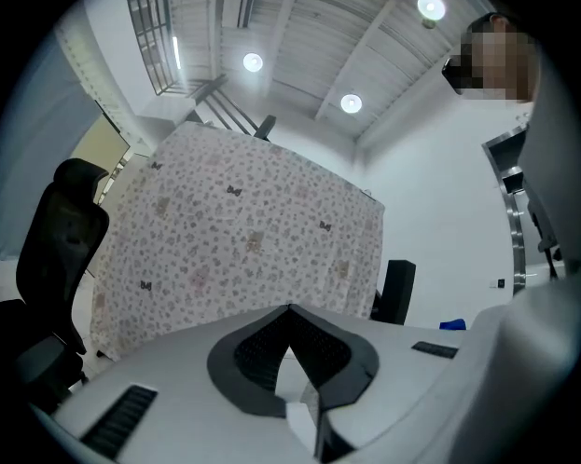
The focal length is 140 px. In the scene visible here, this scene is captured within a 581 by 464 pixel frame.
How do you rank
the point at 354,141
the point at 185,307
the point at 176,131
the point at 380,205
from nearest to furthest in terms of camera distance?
1. the point at 185,307
2. the point at 176,131
3. the point at 380,205
4. the point at 354,141

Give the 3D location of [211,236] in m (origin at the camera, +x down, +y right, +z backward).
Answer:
(0.022, -0.419, -0.690)

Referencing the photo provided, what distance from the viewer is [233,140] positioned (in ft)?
2.66

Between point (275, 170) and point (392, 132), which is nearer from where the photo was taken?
point (275, 170)

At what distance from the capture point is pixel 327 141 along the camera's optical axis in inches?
145.02

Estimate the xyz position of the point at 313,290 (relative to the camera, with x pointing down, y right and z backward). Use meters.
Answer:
(0.350, 0.139, -0.801)

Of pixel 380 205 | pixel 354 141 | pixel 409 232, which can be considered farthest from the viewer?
pixel 354 141

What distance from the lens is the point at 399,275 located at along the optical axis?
2.625 feet

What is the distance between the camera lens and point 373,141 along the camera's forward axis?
10.789 ft

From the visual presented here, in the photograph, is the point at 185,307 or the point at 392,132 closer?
the point at 185,307

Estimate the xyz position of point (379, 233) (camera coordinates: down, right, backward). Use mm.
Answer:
(12, 737, -1057)

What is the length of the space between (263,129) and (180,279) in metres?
2.23

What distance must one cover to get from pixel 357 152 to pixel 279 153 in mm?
4068

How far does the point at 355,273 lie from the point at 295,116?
15.025 feet

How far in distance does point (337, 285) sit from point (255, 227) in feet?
2.05

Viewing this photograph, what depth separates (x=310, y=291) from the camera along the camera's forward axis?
2.604 feet

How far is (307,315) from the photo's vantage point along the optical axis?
0.08 m

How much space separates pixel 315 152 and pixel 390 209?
2.39m

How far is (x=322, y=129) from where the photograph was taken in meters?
3.70

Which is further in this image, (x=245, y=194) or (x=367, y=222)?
(x=367, y=222)

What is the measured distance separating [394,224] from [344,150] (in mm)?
2928

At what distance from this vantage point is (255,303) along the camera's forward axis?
2.268 feet

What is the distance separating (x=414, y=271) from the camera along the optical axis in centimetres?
79.5
